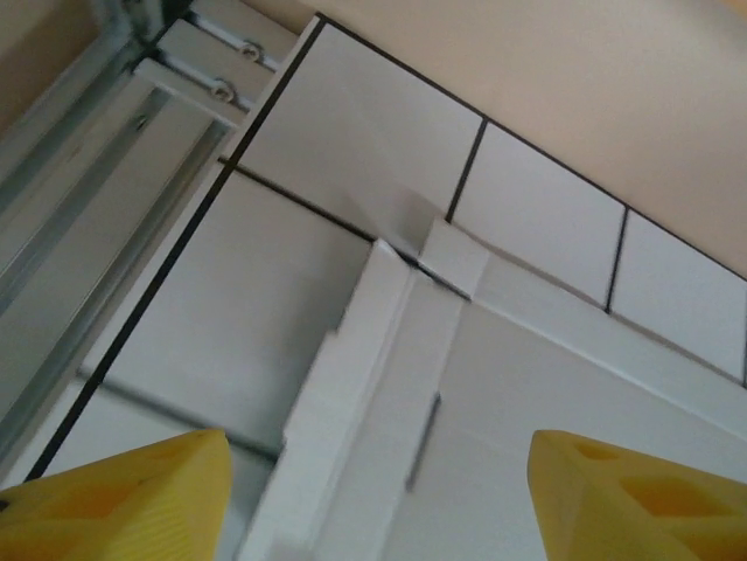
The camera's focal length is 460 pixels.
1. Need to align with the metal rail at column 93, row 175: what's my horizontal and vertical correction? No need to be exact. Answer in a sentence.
Go 116 mm to the left and 28 mm up.
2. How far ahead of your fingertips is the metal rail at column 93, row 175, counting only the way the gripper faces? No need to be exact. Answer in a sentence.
I'd say 118 mm.
